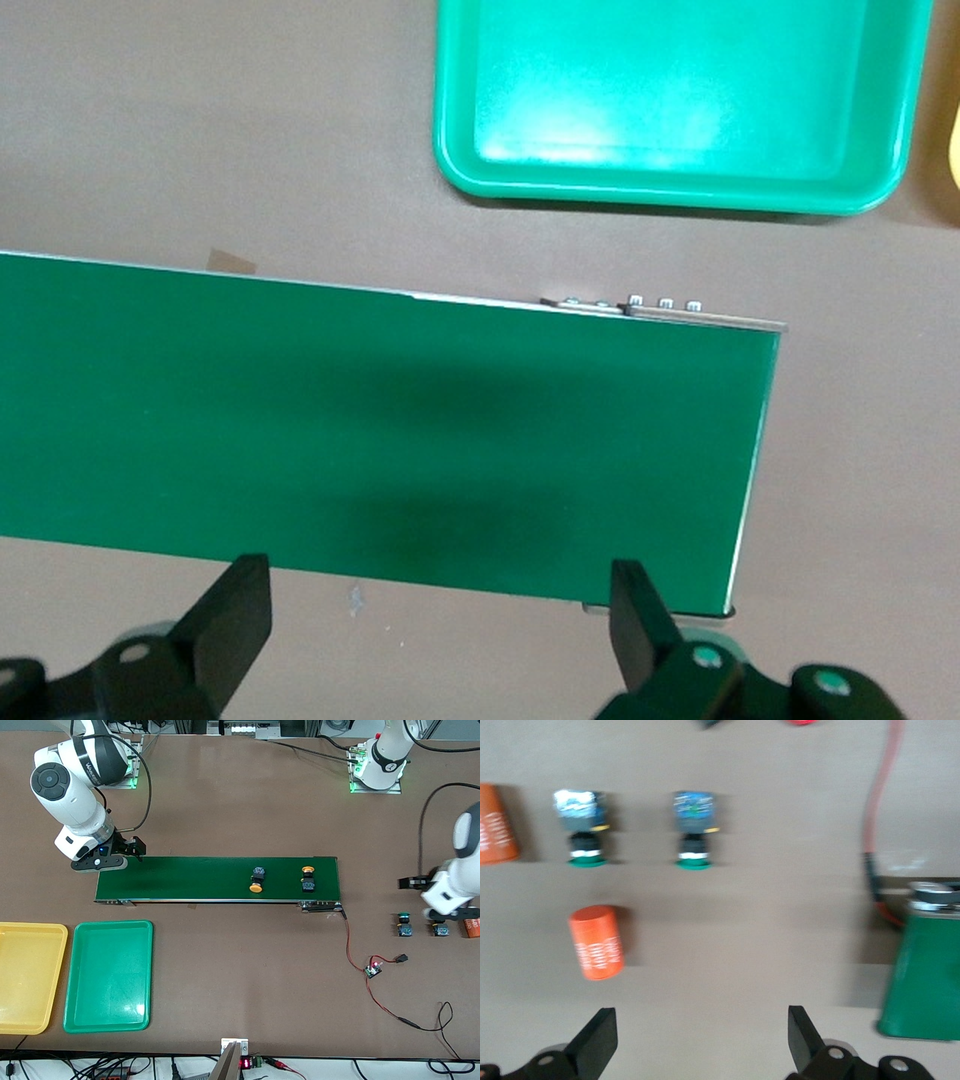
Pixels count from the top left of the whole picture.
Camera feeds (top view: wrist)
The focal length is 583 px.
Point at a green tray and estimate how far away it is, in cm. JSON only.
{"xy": [675, 105], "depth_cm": 32.8}
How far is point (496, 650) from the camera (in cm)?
38.3
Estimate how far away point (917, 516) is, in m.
0.36
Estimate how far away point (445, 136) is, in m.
0.31
